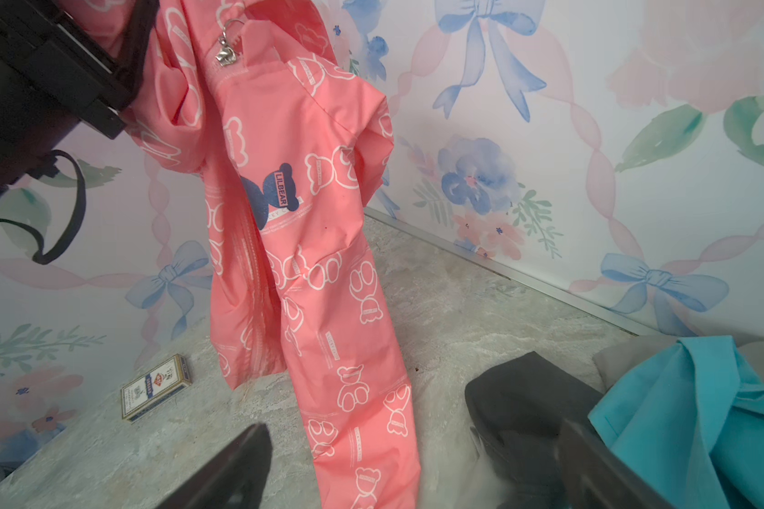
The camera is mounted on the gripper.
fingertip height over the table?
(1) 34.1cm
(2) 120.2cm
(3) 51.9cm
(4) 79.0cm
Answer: (1)
